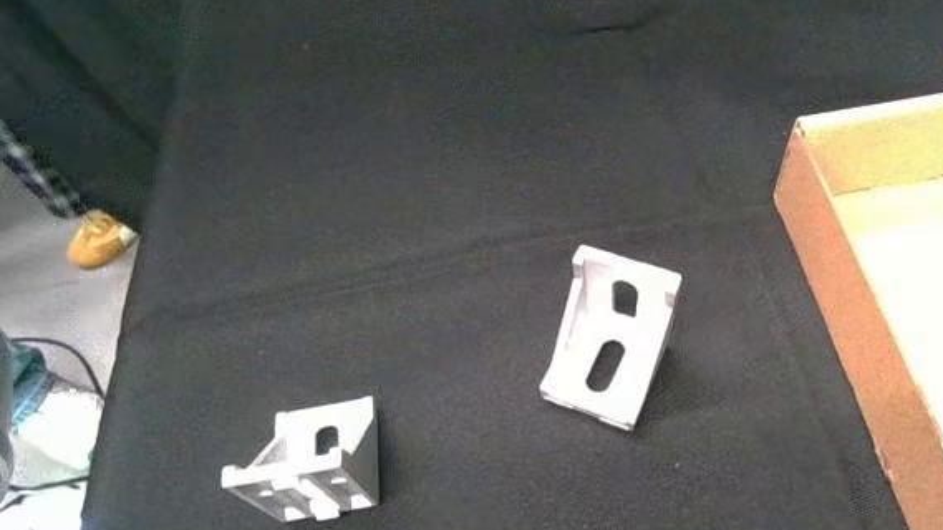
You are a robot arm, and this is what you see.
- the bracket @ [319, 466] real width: 5 centimeters.
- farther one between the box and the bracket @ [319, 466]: The box.
